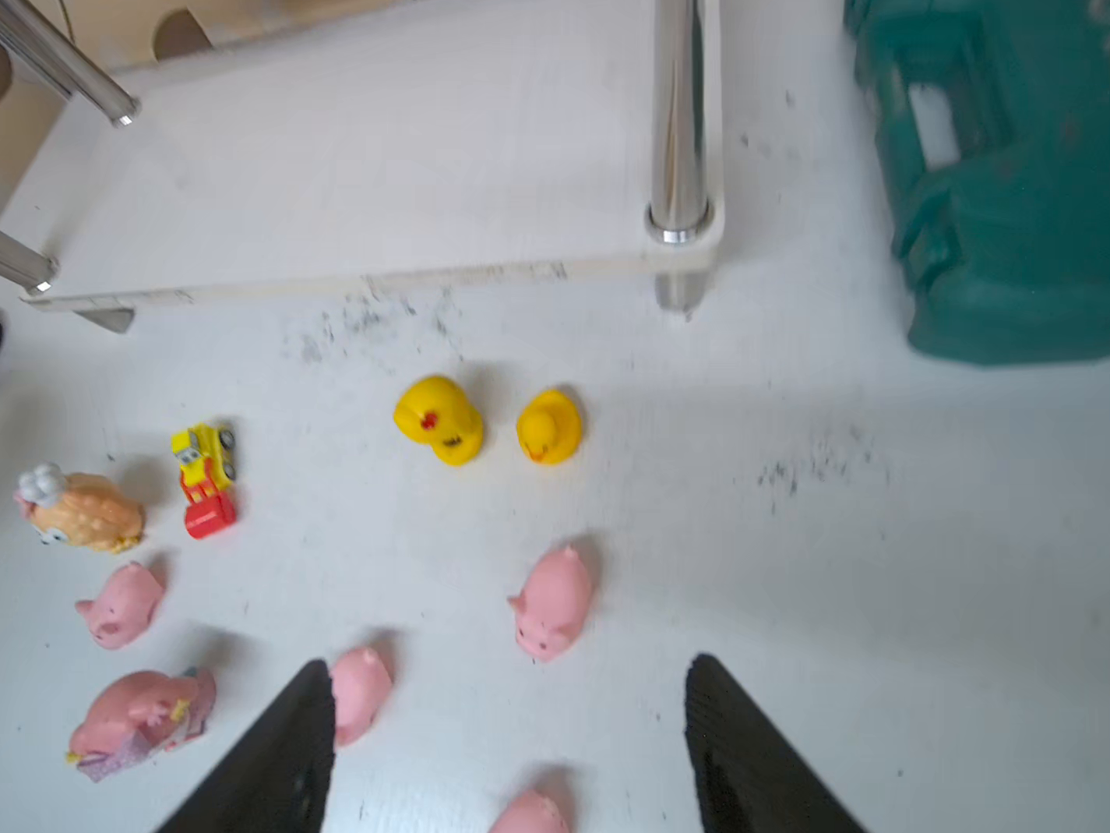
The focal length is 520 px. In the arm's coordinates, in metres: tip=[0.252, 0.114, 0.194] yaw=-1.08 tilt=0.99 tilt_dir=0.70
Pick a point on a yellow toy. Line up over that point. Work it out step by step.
Yellow toy: at (436, 417)
Going straight down, the gripper lands at: (617, 697)
Offset right in the picture ≈ -0.079 m
Offset up in the picture ≈ 0.125 m
Picture right, in the arm's axes = (cos(yaw), sin(yaw)) = (cos(-1.08), sin(-1.08)) = (0.471, -0.882)
Picture up, in the arm's axes = (-sin(yaw), cos(yaw)) = (0.882, 0.471)
Move = offset right × picture right + offset up × picture up = -0.079 × (0.471, -0.882) + 0.125 × (0.882, 0.471) = (0.073, 0.129) m
Target = tip + move = (0.252, 0.114) + (0.073, 0.129) = (0.325, 0.243) m
Distance to move = √(0.073² + 0.129²) = 0.148 m
Lined up to begin with (within 0.02 m)? 0.148 ≥ 0.02, so no
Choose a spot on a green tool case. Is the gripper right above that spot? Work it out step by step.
Green tool case: at (1065, 241)
Going straight down, the gripper lands at: (617, 697)
Offset right in the picture ≈ 0.200 m
Offset up in the picture ≈ 0.151 m
Picture right, in the arm's axes = (cos(yaw), sin(yaw)) = (cos(-1.08), sin(-1.08)) = (0.471, -0.882)
Picture up, in the arm's axes = (-sin(yaw), cos(yaw)) = (0.882, 0.471)
Move = offset right × picture right + offset up × picture up = 0.200 × (0.471, -0.882) + 0.151 × (0.882, 0.471) = (0.227, -0.105) m
Target = tip + move = (0.252, 0.114) + (0.227, -0.105) = (0.479, 0.009) m
Distance to move = √(0.227² + (-0.105)²) = 0.250 m
Lined up (within 0.02 m)? 0.250 ≥ 0.02, so no
